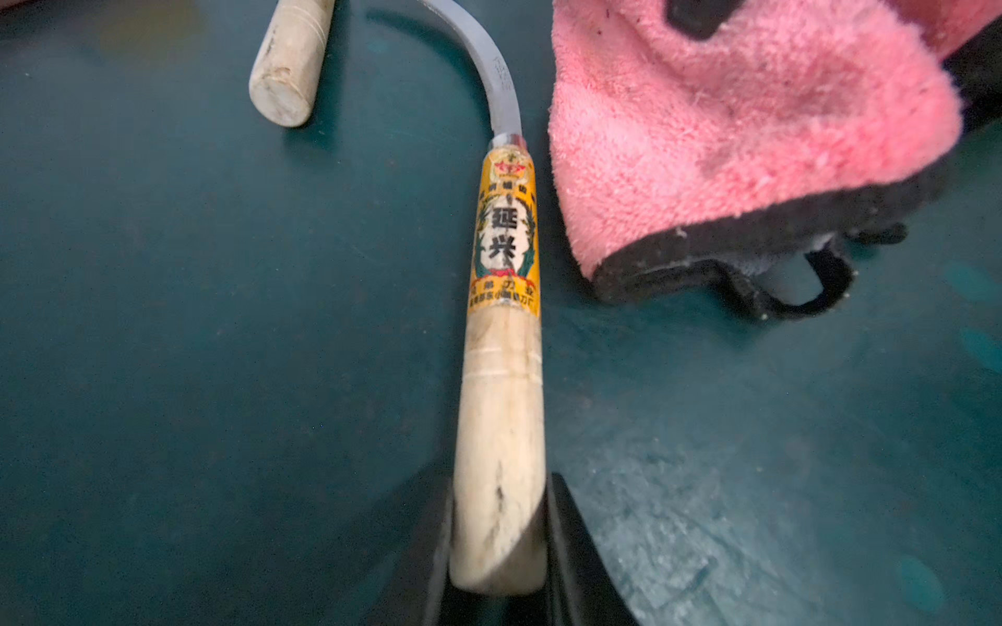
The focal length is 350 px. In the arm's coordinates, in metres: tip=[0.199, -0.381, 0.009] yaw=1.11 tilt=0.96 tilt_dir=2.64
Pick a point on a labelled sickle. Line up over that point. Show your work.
Labelled sickle: at (501, 412)
Spot straight below the gripper: (497, 503)
Error right in the image ≈ -0.001 m
Error up in the image ≈ 0.017 m
Image right, in the arm's axes = (cos(yaw), sin(yaw)) = (cos(1.11), sin(1.11)) = (0.445, 0.896)
Image up, in the arm's axes = (-sin(yaw), cos(yaw)) = (-0.896, 0.445)
Move = error right × image right + error up × image up = -0.001 × (0.445, 0.896) + 0.017 × (-0.896, 0.445) = (-0.016, 0.007) m
Goal = tip + move = (0.199, -0.381) + (-0.016, 0.007) = (0.183, -0.374) m
Length of the move = √((-0.016)² + 0.007²) = 0.017 m
Lined up before moving (within 0.02 m)? 0.017 < 0.02, so yes
